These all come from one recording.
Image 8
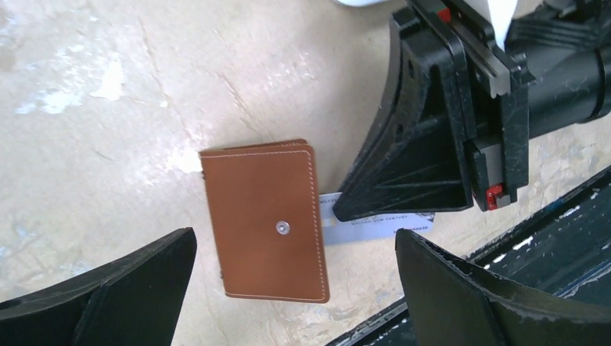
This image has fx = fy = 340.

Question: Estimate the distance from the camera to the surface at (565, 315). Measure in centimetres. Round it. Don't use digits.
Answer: Five centimetres.

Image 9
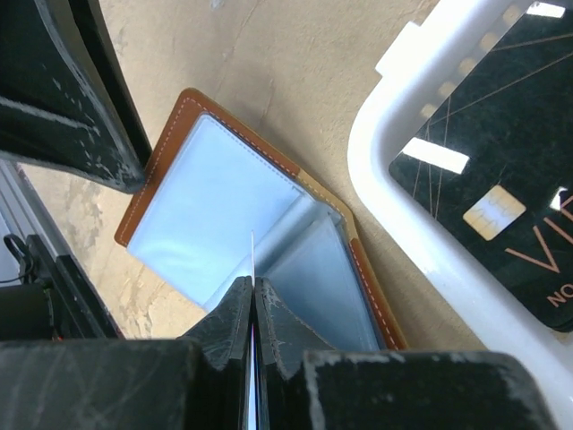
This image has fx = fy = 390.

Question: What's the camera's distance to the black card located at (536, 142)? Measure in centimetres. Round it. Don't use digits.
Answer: Nine centimetres.

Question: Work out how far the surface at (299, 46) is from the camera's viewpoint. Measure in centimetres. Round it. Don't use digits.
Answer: Eighteen centimetres.

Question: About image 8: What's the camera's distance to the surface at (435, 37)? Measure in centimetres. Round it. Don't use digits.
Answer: Thirteen centimetres.

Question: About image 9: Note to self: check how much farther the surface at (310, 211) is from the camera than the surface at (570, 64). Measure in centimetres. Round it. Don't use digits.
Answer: Six centimetres.

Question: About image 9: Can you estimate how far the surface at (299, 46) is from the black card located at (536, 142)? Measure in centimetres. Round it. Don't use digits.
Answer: Twelve centimetres.

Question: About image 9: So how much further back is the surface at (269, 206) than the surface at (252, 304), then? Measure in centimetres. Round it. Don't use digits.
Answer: Five centimetres.

